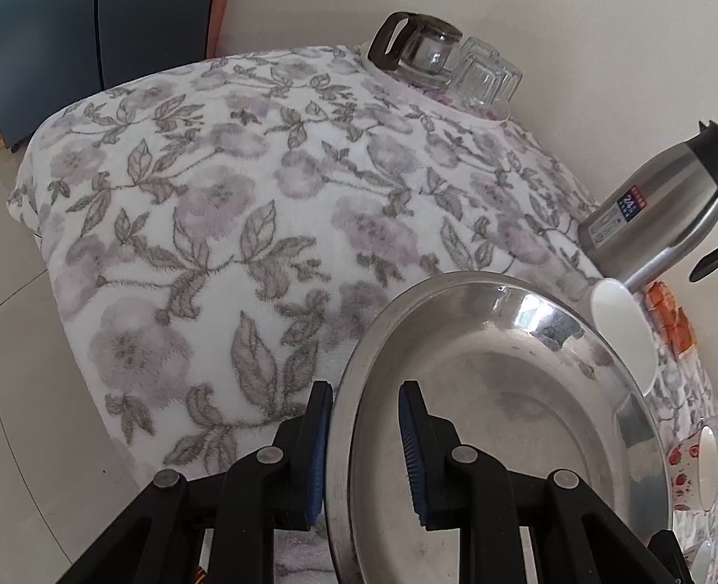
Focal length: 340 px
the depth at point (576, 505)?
The camera is 2 inches from point (576, 505).
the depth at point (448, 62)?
The camera is 16 inches from point (448, 62).
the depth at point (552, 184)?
The camera is 17 inches from point (552, 184).
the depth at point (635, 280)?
The camera is 13 inches from point (635, 280).
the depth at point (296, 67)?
The camera is 15 inches from point (296, 67).
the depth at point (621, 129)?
The camera is 16 inches from point (621, 129).
